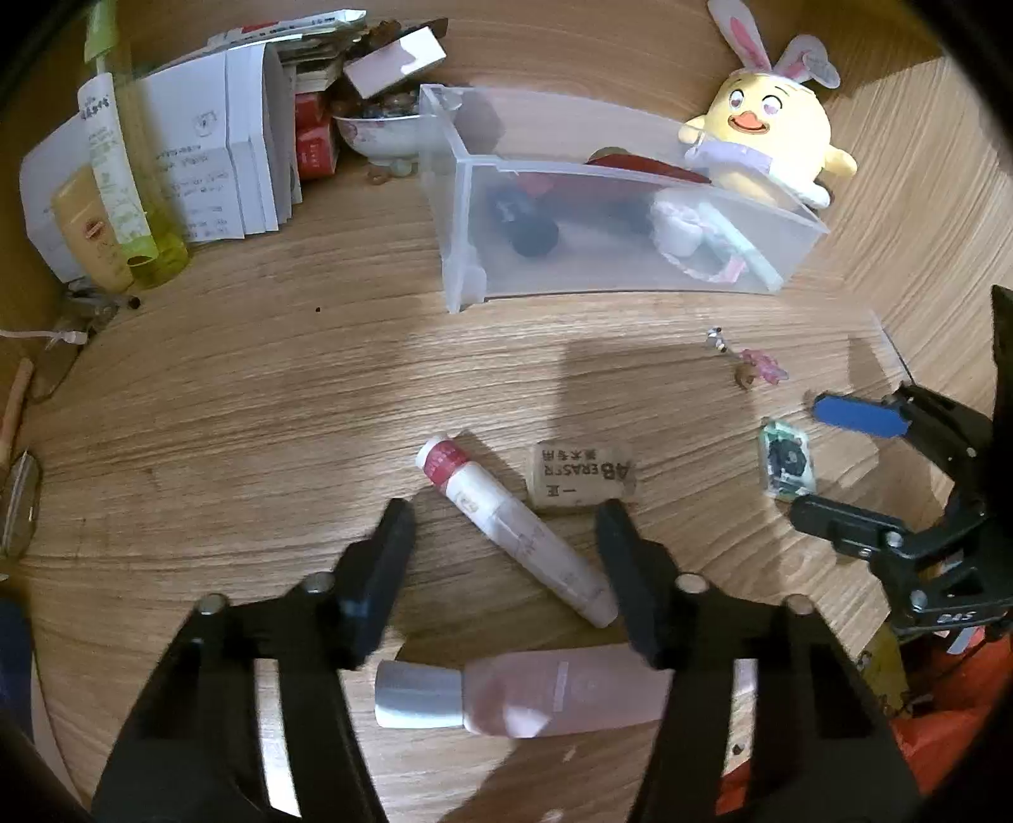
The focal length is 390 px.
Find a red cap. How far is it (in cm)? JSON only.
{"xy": [446, 463], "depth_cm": 12.3}
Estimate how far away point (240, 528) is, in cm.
11.3
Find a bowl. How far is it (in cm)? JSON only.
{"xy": [380, 133], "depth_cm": 22.1}
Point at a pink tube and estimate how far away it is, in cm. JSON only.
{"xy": [545, 694], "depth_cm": 8.7}
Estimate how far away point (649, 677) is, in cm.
9.3
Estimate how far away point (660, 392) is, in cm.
17.1
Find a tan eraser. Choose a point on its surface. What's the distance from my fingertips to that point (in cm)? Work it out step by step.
Where the fingertips would meet: pixel (505, 510), depth ≈ 13.1 cm
Tan eraser: pixel (580, 475), depth ≈ 13.1 cm
Ahead = object depth − fingertip depth = 13.1 − 13.1 = 0.0 cm
Right of the fingertips ≈ 2.6 cm
Down from the fingertips ≈ -1.2 cm
Total distance = √(ahead² + right² + down²) = √(0.0² + 2.6² + (-1.2)²) = 2.9 cm
